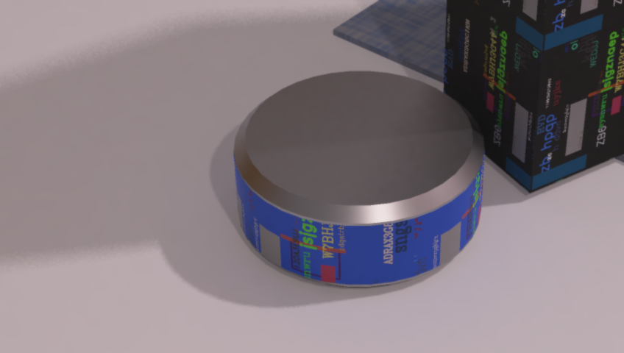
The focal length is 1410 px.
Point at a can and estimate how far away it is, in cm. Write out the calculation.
Position in the image: (359, 178)
Edges: (235, 179), (483, 179)
Apparent size = 483 - 235 = 248 px
Real size ~ 8.2 cm
Distance = focal length * real size / apparent size = 1410 * 8.2 / 248 = 46.6 cm
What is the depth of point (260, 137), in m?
0.475
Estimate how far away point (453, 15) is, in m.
0.502
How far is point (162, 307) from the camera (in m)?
0.462
